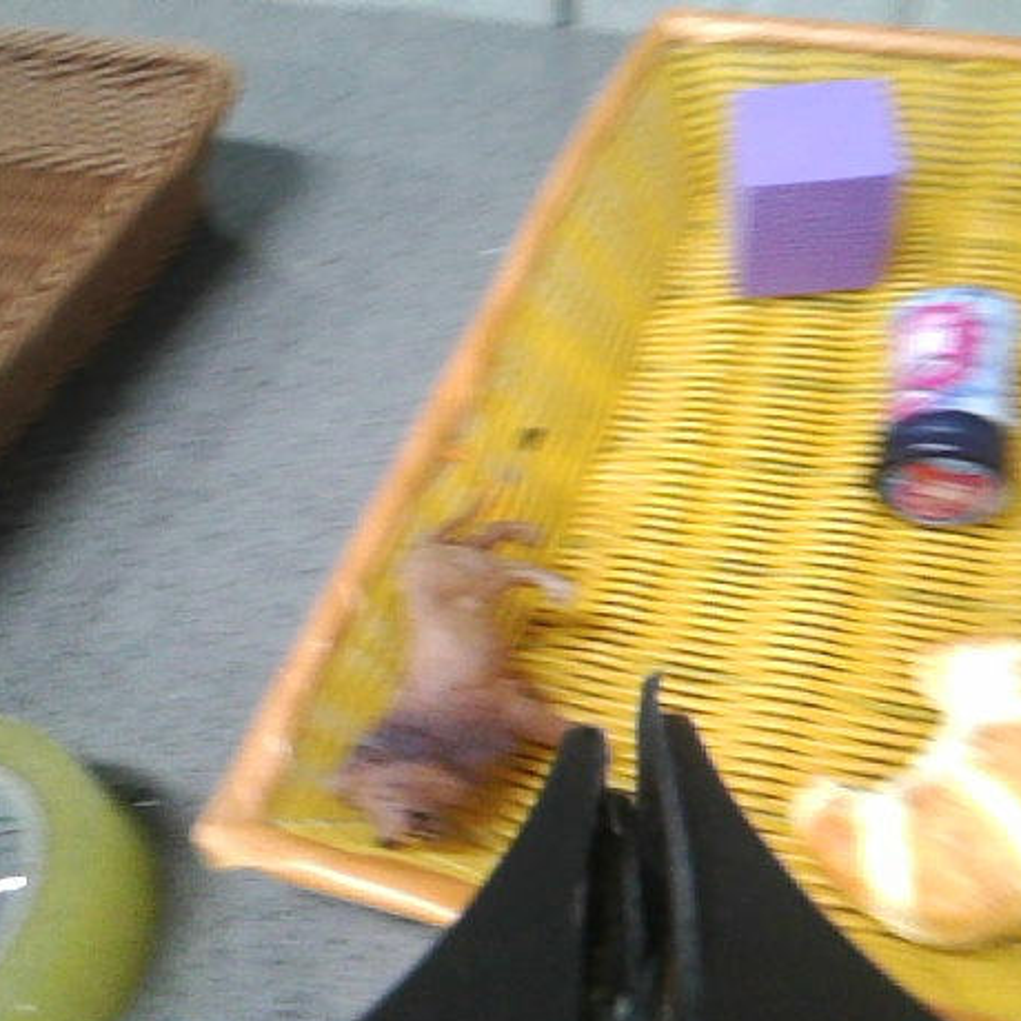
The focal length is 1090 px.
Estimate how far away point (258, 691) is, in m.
0.385
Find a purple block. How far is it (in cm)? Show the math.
Position in the image: (817, 160)
Opposite edges: (817, 83), (817, 291)
Apparent size = 291 - 83 = 208 px
Real size: about 8.3 cm
Depth = focal length * real size / apparent size = 1090 * 8.3 / 208 = 43.5 cm
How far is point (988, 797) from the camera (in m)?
0.288
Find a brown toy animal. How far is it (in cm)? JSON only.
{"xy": [462, 715], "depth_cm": 31.2}
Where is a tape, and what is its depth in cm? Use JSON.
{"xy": [47, 986], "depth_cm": 28.9}
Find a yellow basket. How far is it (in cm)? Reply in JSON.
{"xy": [684, 427], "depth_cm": 43.7}
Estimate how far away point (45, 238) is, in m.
0.534
